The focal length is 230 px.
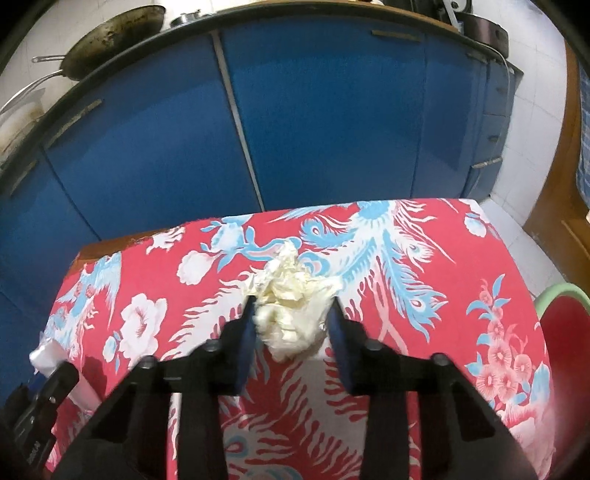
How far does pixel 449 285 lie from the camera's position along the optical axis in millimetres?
135

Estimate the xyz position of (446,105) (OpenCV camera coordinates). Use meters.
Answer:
(0.435, -0.398, 0.445)

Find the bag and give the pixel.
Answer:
(47, 355)

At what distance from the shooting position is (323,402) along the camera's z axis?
104 mm

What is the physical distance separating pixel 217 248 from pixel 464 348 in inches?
8.32

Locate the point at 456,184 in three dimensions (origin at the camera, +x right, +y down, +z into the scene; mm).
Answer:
(651, -244, 712)

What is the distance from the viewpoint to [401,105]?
419 mm

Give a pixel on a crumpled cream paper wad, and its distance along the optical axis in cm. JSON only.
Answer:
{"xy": [287, 306], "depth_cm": 12.2}

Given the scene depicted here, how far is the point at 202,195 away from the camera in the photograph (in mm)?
420

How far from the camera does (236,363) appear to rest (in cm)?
7.4

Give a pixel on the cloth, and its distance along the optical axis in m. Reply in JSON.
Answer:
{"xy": [443, 296], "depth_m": 0.131}

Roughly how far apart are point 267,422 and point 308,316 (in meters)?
0.069

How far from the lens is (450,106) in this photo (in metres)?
0.453

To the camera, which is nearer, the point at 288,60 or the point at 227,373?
the point at 227,373

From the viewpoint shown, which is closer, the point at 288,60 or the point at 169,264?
the point at 169,264

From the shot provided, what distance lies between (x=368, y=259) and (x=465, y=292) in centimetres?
8.2

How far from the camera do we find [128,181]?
0.330m

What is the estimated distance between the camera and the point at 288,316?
0.386ft

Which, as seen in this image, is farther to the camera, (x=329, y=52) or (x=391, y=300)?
(x=329, y=52)
